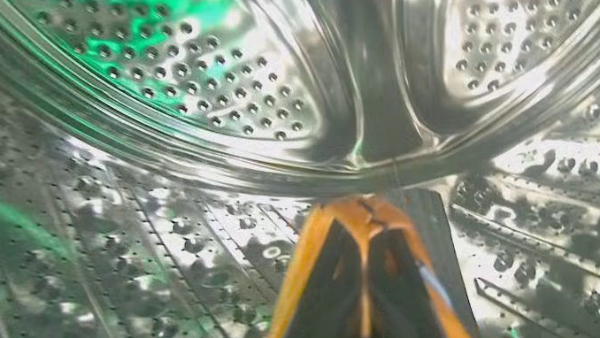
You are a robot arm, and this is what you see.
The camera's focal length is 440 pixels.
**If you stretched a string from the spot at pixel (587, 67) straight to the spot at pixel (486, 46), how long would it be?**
2.8 inches

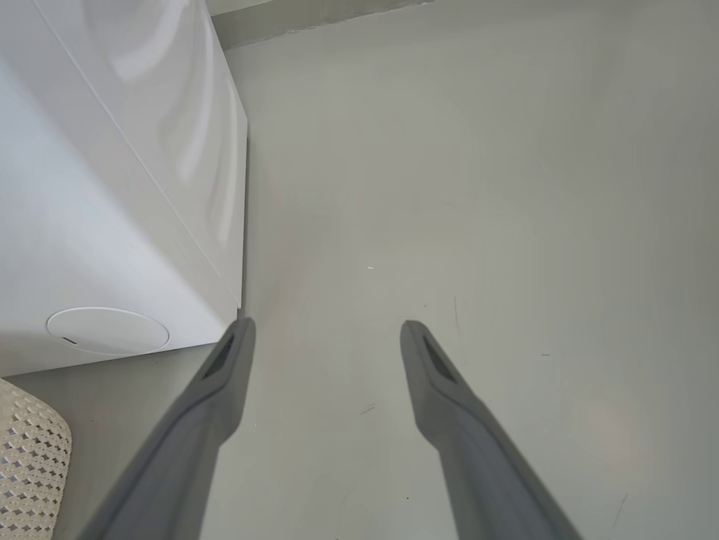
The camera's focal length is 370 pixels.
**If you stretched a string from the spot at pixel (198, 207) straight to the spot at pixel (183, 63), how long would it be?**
5.9 inches

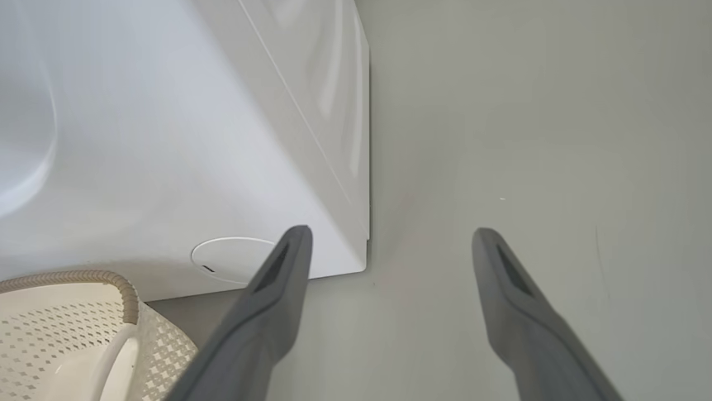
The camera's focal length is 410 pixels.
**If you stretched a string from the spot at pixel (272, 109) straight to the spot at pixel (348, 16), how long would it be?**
12.4 inches

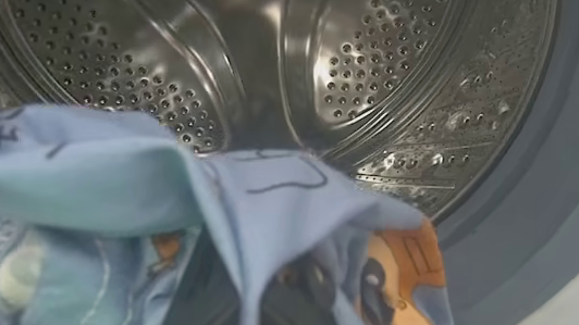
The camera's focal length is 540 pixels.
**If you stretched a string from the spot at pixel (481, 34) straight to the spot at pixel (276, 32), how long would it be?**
7.8 inches

